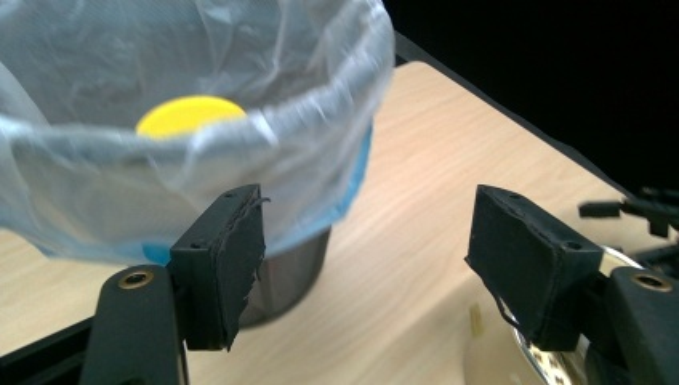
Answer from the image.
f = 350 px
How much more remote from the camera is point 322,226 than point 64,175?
Around 8.3 cm deeper.
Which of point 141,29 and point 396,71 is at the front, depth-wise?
Going with point 141,29.
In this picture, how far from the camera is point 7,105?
17.9 cm.
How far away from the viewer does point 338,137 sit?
Its depth is about 16.0 cm.
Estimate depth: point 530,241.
Maybe 7.6 cm.
